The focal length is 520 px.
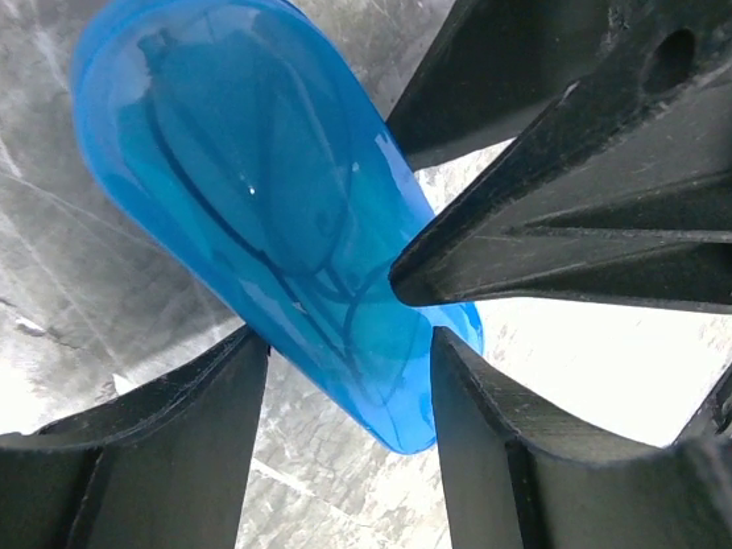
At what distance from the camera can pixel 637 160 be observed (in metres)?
0.09

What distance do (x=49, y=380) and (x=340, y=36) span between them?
0.12m

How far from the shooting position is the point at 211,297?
0.15 meters

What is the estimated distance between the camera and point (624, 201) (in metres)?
0.10

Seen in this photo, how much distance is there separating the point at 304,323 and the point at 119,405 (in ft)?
0.16

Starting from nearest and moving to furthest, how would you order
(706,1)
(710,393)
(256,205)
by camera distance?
(706,1) < (256,205) < (710,393)

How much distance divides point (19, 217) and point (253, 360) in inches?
2.51

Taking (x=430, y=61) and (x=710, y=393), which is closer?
(x=430, y=61)

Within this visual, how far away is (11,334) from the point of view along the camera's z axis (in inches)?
4.96

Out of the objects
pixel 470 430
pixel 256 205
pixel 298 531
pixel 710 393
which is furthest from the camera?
pixel 710 393

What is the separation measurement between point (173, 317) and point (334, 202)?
0.06 metres

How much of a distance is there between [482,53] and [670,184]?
5.7 cm

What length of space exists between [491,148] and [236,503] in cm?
15.0

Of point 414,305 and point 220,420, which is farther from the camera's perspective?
point 414,305

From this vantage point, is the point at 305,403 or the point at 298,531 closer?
the point at 305,403

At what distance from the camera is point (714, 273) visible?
10.8 centimetres

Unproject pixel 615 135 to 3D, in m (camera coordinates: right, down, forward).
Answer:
(0.037, -0.021, 0.076)

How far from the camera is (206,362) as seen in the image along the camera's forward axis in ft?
0.36

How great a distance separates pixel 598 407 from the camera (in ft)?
1.10

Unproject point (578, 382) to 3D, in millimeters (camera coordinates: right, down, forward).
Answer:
(127, 64, 306)

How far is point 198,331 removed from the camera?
15.5 cm

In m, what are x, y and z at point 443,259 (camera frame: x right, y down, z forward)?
(0.017, -0.003, 0.111)

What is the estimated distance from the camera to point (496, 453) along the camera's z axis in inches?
2.85
